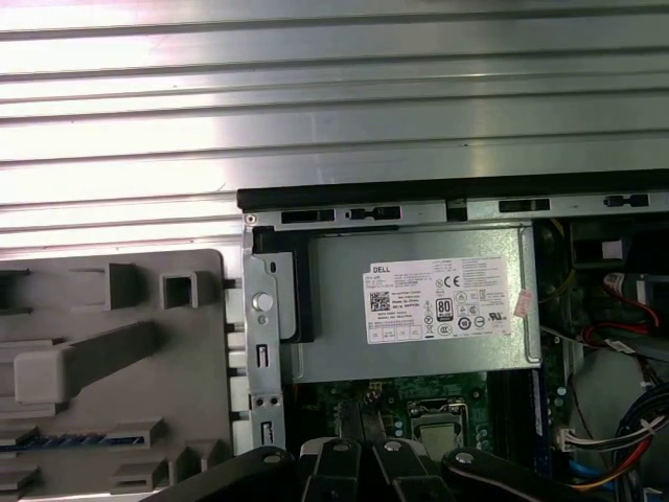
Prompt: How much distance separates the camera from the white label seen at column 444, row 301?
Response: 8.6 inches

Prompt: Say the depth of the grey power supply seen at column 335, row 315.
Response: 8.6 inches

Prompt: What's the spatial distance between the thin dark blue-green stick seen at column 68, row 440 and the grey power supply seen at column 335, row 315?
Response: 11.4 inches

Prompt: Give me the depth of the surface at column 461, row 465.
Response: 3.9 inches

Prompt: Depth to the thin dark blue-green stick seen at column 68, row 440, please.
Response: 13.7 inches

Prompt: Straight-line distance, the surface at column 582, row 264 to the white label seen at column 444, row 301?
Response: 3.1 inches

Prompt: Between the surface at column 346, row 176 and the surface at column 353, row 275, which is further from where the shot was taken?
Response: the surface at column 346, row 176

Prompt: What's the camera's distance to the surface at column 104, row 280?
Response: 14.3 inches

